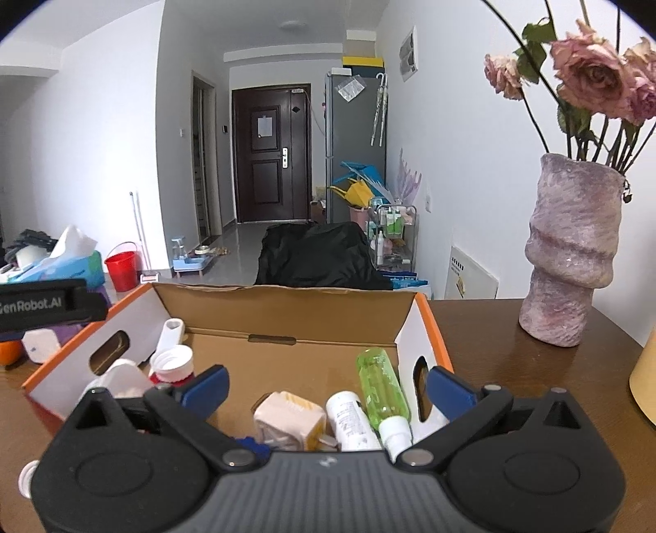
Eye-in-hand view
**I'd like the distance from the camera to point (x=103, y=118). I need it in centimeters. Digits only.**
183.6

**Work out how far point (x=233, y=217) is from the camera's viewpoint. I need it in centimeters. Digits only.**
443.9

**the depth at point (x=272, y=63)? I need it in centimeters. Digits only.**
349.2

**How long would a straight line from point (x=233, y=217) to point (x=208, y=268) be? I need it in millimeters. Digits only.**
1936

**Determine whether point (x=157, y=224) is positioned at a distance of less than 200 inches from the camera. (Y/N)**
Y

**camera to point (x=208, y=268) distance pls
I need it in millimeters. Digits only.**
2784

